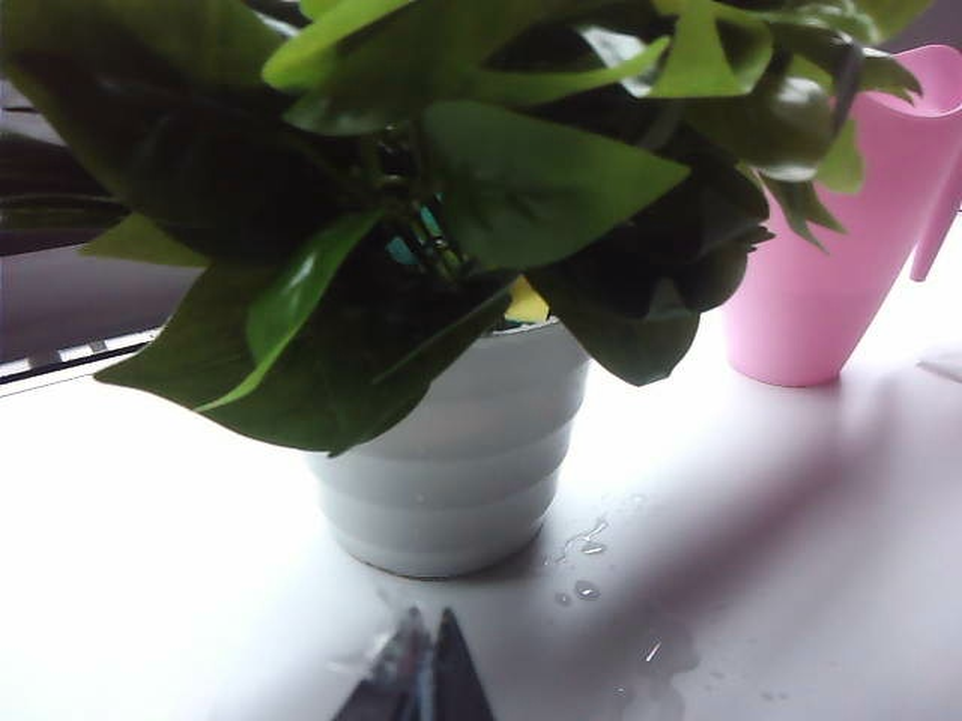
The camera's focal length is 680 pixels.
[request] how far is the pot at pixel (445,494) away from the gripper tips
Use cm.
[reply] 18.1 centimetres
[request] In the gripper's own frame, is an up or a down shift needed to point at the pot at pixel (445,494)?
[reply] Down
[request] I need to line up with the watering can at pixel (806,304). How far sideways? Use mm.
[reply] Right 207 millimetres
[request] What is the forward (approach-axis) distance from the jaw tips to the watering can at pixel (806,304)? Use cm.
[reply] 34.1 centimetres
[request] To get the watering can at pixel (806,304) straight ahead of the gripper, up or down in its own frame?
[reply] Down
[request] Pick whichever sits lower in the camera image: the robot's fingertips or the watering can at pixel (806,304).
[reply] The robot's fingertips
